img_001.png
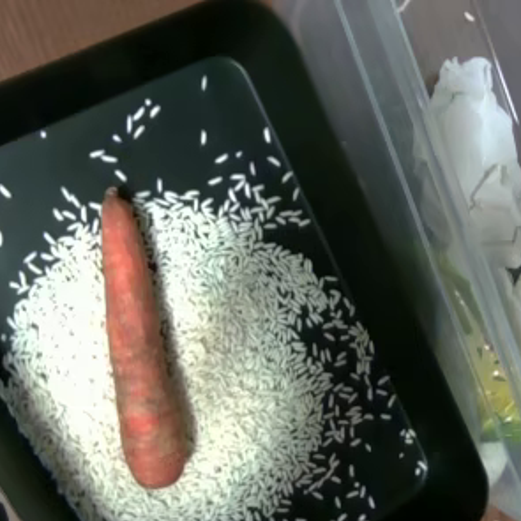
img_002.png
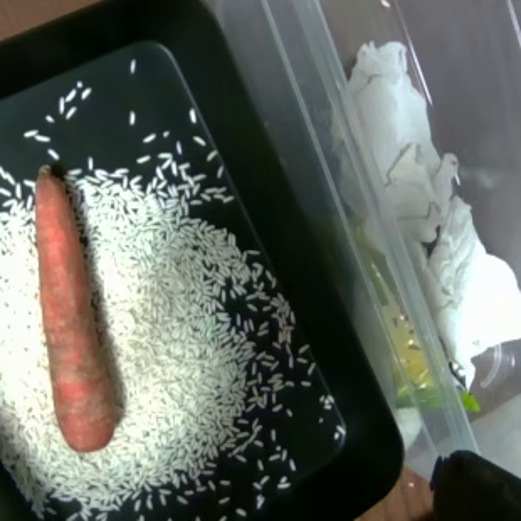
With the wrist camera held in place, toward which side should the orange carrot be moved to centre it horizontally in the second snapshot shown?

right

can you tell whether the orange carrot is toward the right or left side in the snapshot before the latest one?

left

